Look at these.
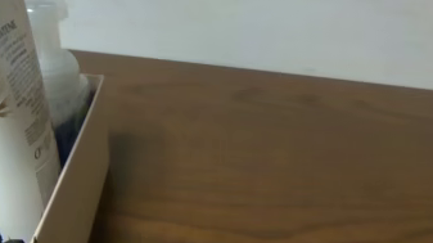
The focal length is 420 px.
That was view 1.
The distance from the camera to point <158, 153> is 424 millimetres.
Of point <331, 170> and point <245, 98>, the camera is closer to point <331, 170>.
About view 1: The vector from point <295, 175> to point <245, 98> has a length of 163 millimetres.
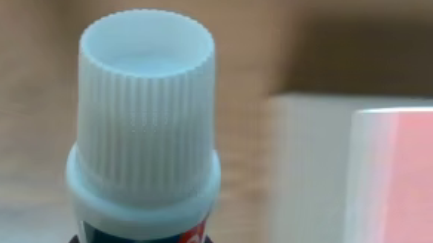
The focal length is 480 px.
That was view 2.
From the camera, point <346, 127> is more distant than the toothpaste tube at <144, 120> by 218 millimetres.
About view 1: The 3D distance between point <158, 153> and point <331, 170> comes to 176 millimetres.
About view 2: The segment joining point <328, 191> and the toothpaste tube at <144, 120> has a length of 244 millimetres.
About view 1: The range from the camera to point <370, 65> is 604 millimetres.
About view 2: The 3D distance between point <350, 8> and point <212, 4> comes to 106 millimetres.
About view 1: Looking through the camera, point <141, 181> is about 384 millimetres away.
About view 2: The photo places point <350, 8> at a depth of 357 millimetres.
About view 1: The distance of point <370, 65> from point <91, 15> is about 411 millimetres.
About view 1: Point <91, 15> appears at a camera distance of 606 millimetres.
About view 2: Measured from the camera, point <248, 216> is 342 millimetres away.
